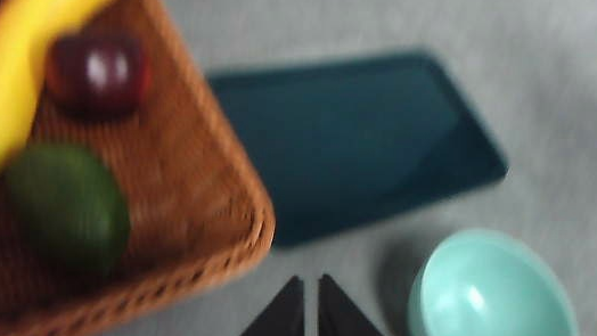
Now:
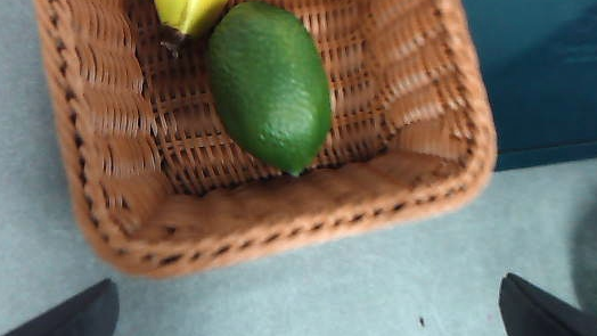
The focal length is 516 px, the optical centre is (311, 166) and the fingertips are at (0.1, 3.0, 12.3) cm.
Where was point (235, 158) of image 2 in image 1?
[45, 277]
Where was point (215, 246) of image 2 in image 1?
out of view
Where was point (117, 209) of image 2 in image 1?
out of view
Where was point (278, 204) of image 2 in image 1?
[86, 299]
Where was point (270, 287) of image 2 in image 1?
out of view
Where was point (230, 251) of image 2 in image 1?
out of view
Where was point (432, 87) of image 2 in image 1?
[217, 185]
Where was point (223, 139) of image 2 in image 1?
[31, 263]
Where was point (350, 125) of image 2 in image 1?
[159, 229]
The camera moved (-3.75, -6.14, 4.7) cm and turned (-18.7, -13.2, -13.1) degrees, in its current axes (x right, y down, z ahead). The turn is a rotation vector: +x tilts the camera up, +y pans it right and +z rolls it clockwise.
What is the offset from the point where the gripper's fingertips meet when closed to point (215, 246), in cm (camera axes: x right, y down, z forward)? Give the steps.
Same point in image 1: out of view, so can't triangulate
Depth by eye ≈ 22.1 cm
Right of the camera = (x − centre x) × depth ÷ focal length = (215 − 311) × 22.1 ÷ 516 = -4.1 cm
Down from the camera = (y − centre y) × depth ÷ focal length = (246 − 166) × 22.1 ÷ 516 = 3.4 cm
From the fingertips = (right, down, depth) − fingertips = (-4.1, 3.4, 22.1) − (0.1, 3.0, 12.3) = (-4.2, 0.4, 9.8) cm
Would closing now pinch that exact spot? no
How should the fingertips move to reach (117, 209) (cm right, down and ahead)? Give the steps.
Same point in image 1: out of view, so can't triangulate
Depth by eye ≈ 22.2 cm
Right of the camera = (x − centre x) × depth ÷ focal length = (117 − 311) × 22.2 ÷ 516 = -8.3 cm
Down from the camera = (y − centre y) × depth ÷ focal length = (209 − 166) × 22.2 ÷ 516 = 1.9 cm
From the fingertips = (right, down, depth) − fingertips = (-8.3, 1.9, 22.2) − (0.1, 3.0, 12.3) = (-8.4, -1.1, 9.9) cm
Would closing now pinch that exact spot? no
